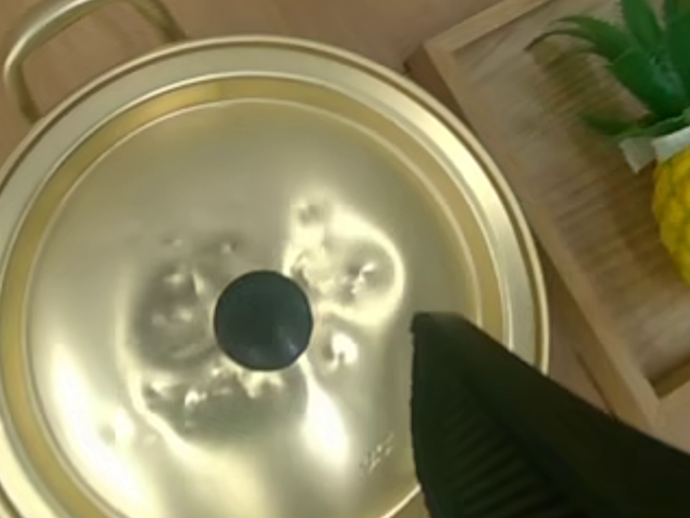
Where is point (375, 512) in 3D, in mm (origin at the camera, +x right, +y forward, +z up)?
(8, 253, -72)

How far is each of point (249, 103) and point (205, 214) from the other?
0.04m

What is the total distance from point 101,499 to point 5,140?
0.468 feet

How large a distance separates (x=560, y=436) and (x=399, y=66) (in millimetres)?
267

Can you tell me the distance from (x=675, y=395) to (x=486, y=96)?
0.13 meters

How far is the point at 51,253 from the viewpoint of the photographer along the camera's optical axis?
242mm

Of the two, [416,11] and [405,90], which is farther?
[416,11]

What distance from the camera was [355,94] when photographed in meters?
0.26

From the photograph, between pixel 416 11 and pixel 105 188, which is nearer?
pixel 105 188

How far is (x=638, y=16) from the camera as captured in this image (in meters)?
0.29

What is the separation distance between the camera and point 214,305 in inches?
9.45

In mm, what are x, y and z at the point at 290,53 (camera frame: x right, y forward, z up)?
(-17, 251, 62)

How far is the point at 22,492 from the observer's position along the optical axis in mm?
232

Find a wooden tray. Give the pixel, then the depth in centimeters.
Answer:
(551,116), 33.5 centimeters

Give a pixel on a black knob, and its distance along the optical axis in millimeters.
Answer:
[264, 321], 220 millimeters

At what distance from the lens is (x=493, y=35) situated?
0.33 metres

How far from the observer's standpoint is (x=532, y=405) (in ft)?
0.30

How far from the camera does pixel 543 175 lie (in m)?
0.33
